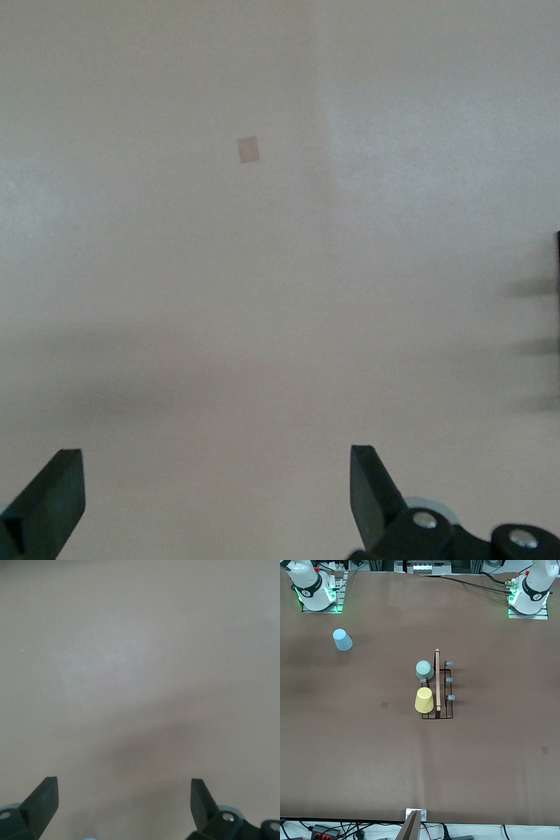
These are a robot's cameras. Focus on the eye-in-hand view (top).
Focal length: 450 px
Q1. For this image, determine the depth of point (184, 314).
a: 56.4 cm
b: 28.4 cm
A1. a

Q2. What is the distance between the camera and point (269, 429)?
a: 58.4 cm
b: 26.9 cm
A2. a

Q3. How far is point (269, 429) away from point (184, 314)?
a: 18.4 cm
b: 11.6 cm
A3. a

Q4. Depth to point (356, 275), please.
a: 57.2 cm
b: 35.1 cm
A4. a

Q5. What's the distance from my viewpoint to point (256, 18)?
a: 25.7 cm
b: 17.9 cm
c: 37.1 cm
d: 53.4 cm
A5. d

Q6. How far away does point (472, 248) sit from the point where this was shot?
a: 57.7 cm
b: 113.9 cm
c: 225.0 cm
A6. a

Q7. Depth to point (173, 269), please.
a: 55.8 cm
b: 36.4 cm
A7. a

